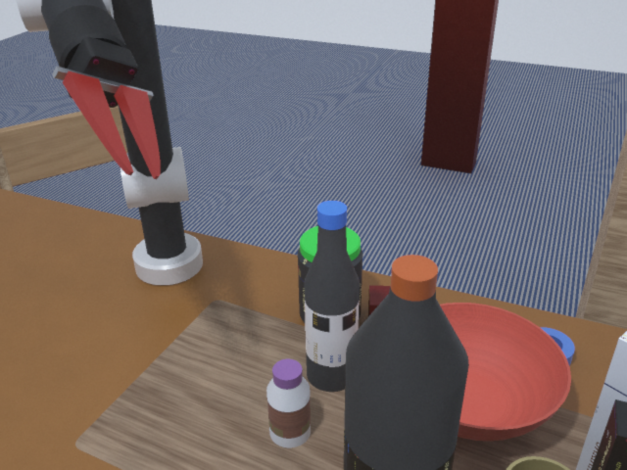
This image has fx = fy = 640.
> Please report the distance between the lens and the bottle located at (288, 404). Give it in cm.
Roughly 64.0 centimeters
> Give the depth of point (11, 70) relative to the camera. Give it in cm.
Roughly 474.0 centimeters
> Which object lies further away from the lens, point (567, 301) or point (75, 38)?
Point (567, 301)
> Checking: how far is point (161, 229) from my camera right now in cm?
Roughly 88.6 centimeters
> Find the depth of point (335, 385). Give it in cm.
Roughly 73.5 centimeters
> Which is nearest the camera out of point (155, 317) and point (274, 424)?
Point (274, 424)
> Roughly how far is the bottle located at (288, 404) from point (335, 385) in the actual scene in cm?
Roughly 10.8 centimeters
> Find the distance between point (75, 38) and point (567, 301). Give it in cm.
Roughly 219.6 centimeters
